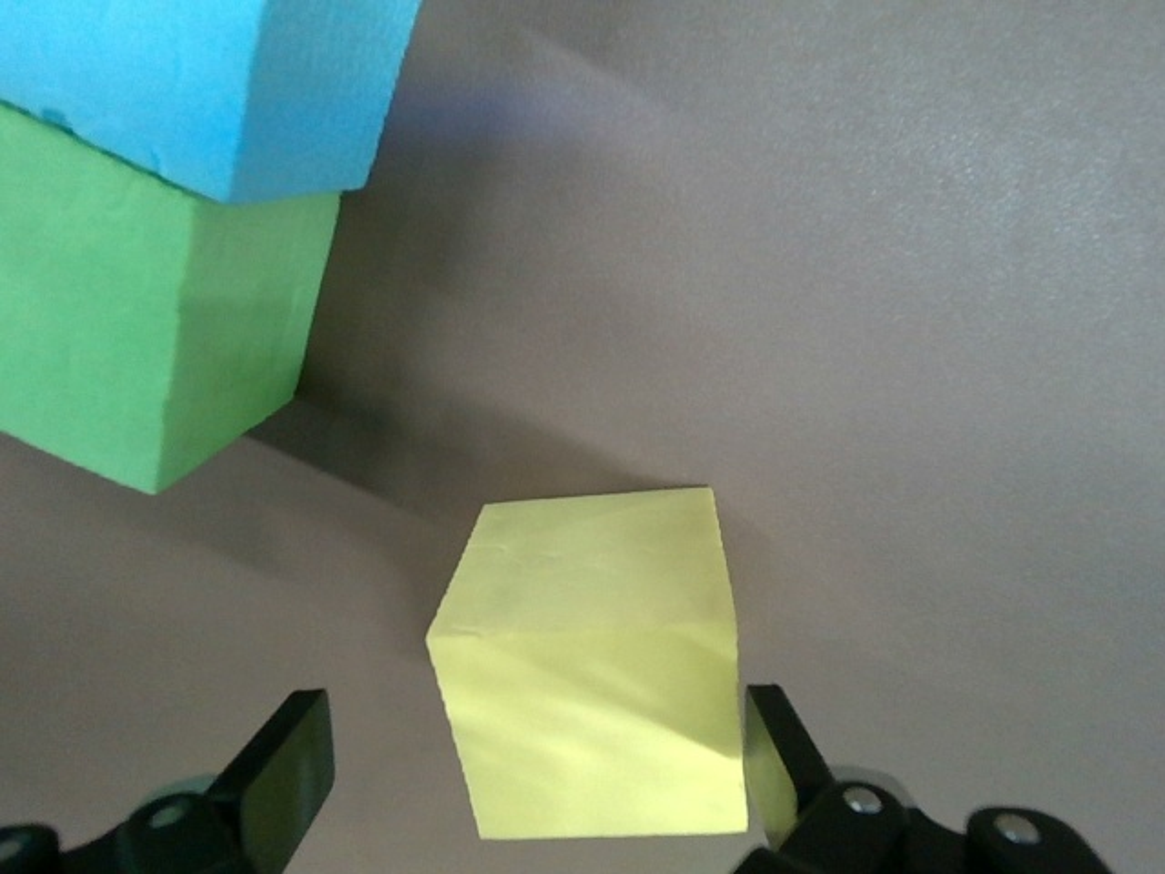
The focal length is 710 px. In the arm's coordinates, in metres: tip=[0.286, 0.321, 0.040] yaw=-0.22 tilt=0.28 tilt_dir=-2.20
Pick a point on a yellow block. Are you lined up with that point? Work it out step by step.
Yellow block: at (592, 676)
Spot straight below the gripper: (540, 696)
Gap right in the image ≈ 0.014 m
Gap up in the image ≈ 0.017 m
Image right, in the arm's axes = (cos(yaw), sin(yaw)) = (cos(-0.22), sin(-0.22)) = (0.976, -0.218)
Image up, in the arm's axes = (-sin(yaw), cos(yaw)) = (0.218, 0.976)
Move = gap right * image right + gap up * image up = 0.014 * (0.976, -0.218) + 0.017 * (0.218, 0.976) = (0.017, 0.014) m
Target = tip + move = (0.286, 0.321) + (0.017, 0.014) = (0.303, 0.335) m
Distance to move = sqrt(0.017^2 + 0.014^2) = 0.022 m
Lined up (within 0.02 m)? 0.022 >= 0.02, so no
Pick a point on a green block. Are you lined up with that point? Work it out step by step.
Green block: at (146, 328)
Spot straight below the gripper: (540, 696)
Gap right in the image ≈ -0.067 m
Gap up in the image ≈ 0.090 m
Image right, in the arm's axes = (cos(yaw), sin(yaw)) = (cos(-0.22), sin(-0.22)) = (0.976, -0.218)
Image up, in the arm's axes = (-sin(yaw), cos(yaw)) = (0.218, 0.976)
Move = gap right * image right + gap up * image up = -0.067 * (0.976, -0.218) + 0.090 * (0.218, 0.976) = (-0.046, 0.102) m
Target = tip + move = (0.286, 0.321) + (-0.046, 0.102) = (0.240, 0.423) m
Distance to move = sqrt((-0.046)^2 + 0.102^2) = 0.112 m
Lined up (within 0.02 m)? 0.112 >= 0.02, so no
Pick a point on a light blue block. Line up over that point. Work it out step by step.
Light blue block: at (239, 82)
Spot straight below the gripper: (540, 696)
Gap right in the image ≈ -0.042 m
Gap up in the image ≈ 0.128 m
Image right, in the arm's axes = (cos(yaw), sin(yaw)) = (cos(-0.22), sin(-0.22)) = (0.976, -0.218)
Image up, in the arm's axes = (-sin(yaw), cos(yaw)) = (0.218, 0.976)
Move = gap right * image right + gap up * image up = -0.042 * (0.976, -0.218) + 0.128 * (0.218, 0.976) = (-0.013, 0.134) m
Target = tip + move = (0.286, 0.321) + (-0.013, 0.134) = (0.273, 0.455) m
Distance to move = sqrt((-0.013)^2 + 0.134^2) = 0.135 m
Lined up before the move (within 0.02 m)? 0.135 >= 0.02, so no
